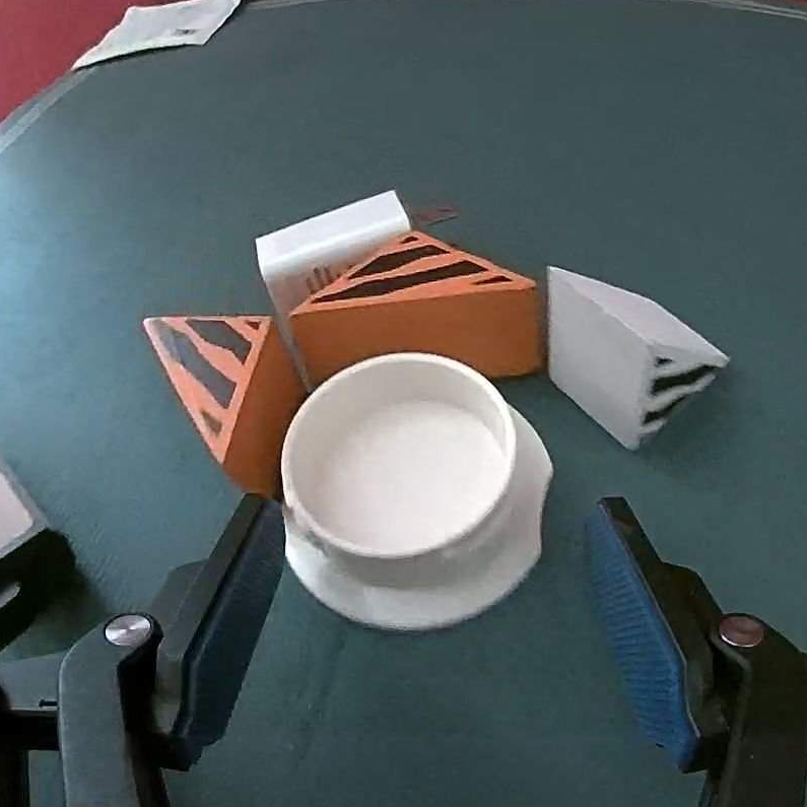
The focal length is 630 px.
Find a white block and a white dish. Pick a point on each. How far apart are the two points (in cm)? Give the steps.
White block: pixel (622, 357), depth ~ 12.8 cm
White dish: pixel (414, 481), depth ~ 13.2 cm
Offset in the image plane ~ 5.1 cm
Depth offset = 13.2 - 12.8 = 0.4 cm
Distance = sqrt(offset in the image plane**2 + depth offset**2) = sqrt(5.1**2 + 0.4**2) = 5.1 cm
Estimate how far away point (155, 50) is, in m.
0.421
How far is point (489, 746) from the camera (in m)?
0.107
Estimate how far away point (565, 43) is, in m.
0.308
